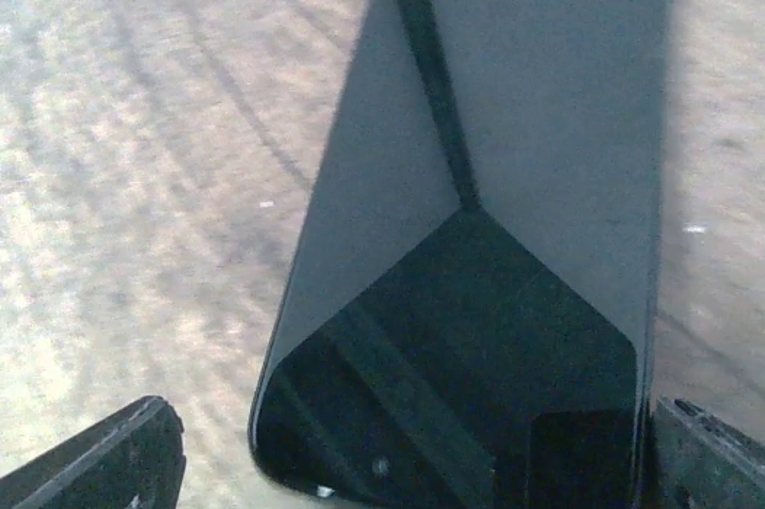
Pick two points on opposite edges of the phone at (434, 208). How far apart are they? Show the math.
Real size: about 7.3 cm
Endpoints: (312, 198), (658, 229)
Size in pixels = sqrt((658 - 312)^2 + (229 - 198)^2) = 347 px
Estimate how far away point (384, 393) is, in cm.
10.7
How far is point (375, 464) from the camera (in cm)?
10.3
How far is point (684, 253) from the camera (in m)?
0.109
